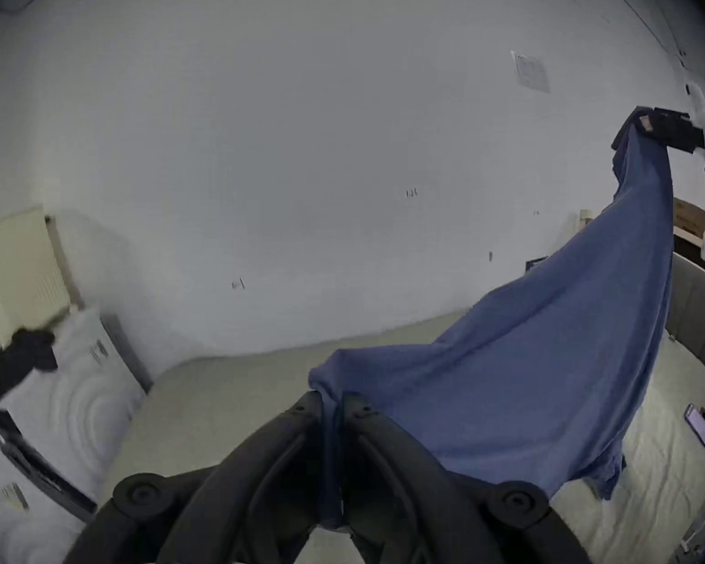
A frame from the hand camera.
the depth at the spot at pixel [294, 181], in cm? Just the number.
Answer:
74.5
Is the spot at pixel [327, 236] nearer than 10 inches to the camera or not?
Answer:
No.
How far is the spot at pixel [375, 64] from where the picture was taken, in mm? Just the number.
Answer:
630
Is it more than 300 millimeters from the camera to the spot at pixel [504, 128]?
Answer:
Yes.
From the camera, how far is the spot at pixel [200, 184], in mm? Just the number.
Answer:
692
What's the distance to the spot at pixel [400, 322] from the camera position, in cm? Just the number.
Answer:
99.6
